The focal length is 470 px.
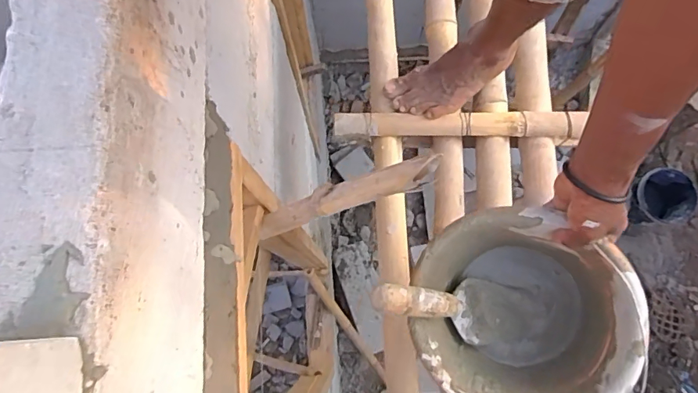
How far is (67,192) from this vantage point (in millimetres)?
296

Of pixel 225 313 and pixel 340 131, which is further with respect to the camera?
pixel 340 131

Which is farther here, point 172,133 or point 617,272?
point 617,272

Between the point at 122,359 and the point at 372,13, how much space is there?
2.544 ft

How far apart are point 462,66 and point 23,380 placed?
29.11 inches

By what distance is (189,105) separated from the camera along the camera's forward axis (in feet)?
1.540

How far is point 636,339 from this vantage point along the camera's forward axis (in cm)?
50.7

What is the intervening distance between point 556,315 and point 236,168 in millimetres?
494

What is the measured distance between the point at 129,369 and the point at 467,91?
2.274 ft

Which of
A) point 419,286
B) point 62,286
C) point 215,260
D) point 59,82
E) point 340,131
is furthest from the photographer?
point 340,131

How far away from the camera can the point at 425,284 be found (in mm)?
602

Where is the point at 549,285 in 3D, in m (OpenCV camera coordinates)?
(0.292, 0.129, 0.679)

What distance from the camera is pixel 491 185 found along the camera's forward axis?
820 millimetres

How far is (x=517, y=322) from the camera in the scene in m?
0.672

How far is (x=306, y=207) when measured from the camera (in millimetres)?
635

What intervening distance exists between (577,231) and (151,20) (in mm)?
466

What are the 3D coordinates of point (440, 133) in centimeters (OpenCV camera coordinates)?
(16.5, -11.4, 84.8)

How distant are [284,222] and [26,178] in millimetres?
412

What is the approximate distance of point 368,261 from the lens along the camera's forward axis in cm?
292.3

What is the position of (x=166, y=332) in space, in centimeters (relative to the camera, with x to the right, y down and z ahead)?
(-14.9, 11.1, 38.2)

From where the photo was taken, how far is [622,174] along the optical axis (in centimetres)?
44.8

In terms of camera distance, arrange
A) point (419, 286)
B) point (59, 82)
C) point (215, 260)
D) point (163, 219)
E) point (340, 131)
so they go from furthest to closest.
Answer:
point (340, 131) → point (419, 286) → point (215, 260) → point (163, 219) → point (59, 82)

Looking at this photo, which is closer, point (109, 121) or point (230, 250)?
point (109, 121)
